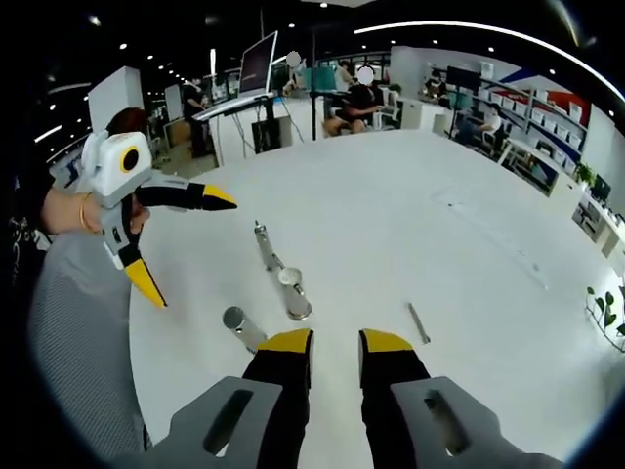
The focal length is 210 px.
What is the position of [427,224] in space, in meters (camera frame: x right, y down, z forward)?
(0.170, -0.024, 0.317)

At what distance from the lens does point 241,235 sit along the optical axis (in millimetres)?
302

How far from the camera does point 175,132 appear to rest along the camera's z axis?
10.340ft

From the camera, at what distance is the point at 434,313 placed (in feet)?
0.663

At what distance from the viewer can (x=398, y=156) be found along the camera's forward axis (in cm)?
54.3

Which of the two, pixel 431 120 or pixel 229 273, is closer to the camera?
pixel 229 273

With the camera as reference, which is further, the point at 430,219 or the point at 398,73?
the point at 398,73

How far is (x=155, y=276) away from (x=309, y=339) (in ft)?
0.965

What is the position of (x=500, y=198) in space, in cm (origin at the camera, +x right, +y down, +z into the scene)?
(46.6, -10.5, 39.8)

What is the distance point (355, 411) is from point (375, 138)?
2.534 feet

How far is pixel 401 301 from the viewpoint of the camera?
0.217 m

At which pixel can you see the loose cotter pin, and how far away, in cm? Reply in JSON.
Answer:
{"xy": [419, 323], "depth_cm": 19.5}

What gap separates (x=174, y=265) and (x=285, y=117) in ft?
6.682

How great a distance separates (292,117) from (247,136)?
0.493 m

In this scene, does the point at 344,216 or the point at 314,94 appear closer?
the point at 344,216

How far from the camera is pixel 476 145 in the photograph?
2760 mm

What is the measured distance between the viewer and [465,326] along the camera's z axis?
183 millimetres

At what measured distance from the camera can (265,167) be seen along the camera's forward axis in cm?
49.2
